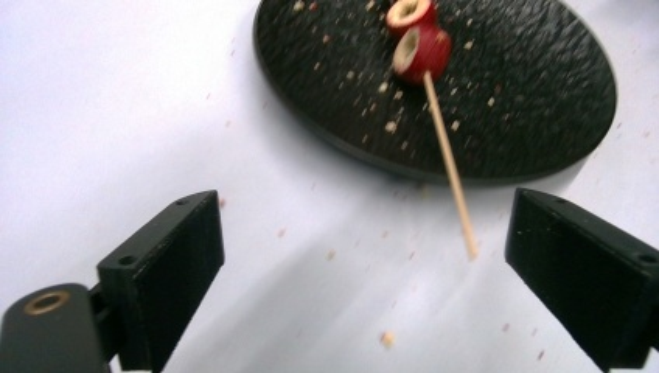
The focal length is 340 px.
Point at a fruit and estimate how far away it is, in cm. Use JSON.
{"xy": [421, 53], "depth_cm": 17.4}
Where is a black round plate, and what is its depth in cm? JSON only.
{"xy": [524, 86], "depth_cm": 19.7}
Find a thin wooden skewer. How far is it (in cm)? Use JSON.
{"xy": [446, 153], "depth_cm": 15.6}
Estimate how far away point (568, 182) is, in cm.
17.8
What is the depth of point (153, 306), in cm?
6.5
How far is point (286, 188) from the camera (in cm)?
16.3
